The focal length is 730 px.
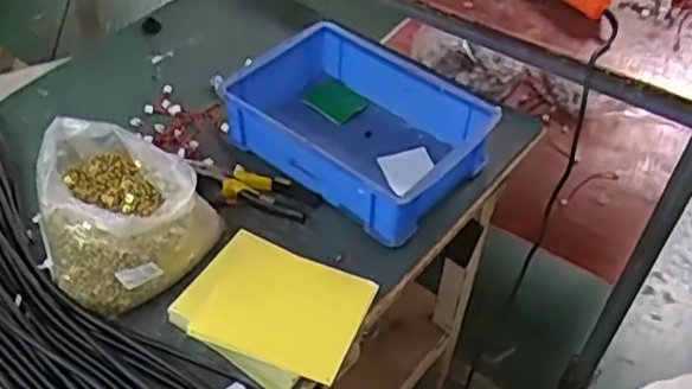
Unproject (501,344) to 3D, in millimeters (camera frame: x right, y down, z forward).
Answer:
(339, 326, 1583)

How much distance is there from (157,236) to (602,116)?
3.869 feet

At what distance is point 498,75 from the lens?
5.161 ft

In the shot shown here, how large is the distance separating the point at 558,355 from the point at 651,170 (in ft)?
1.44

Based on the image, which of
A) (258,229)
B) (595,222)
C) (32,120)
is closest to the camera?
(258,229)

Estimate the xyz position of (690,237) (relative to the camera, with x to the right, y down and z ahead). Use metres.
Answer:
(0.864, 0.109, 1.825)

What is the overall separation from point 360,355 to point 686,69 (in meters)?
0.65

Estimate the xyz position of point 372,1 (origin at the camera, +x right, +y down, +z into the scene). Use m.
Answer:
(0.042, -0.306, 1.154)

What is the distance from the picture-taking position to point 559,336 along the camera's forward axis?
1.55m

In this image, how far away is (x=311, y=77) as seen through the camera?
1.01m

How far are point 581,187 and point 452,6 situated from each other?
1.834 feet

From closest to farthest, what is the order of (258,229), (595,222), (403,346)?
(258,229), (403,346), (595,222)

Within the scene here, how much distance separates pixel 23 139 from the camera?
0.91 meters

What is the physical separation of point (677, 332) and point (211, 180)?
1340 mm

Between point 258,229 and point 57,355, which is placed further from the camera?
point 258,229

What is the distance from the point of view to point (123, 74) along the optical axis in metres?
1.02

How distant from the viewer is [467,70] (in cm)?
158.5

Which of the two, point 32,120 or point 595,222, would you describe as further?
point 595,222

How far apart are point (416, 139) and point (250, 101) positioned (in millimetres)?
228

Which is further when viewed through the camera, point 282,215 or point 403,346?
point 403,346

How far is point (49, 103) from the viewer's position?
3.155 ft

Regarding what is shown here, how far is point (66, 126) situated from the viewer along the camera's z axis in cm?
73.9

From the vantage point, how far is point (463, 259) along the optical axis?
1.12 meters
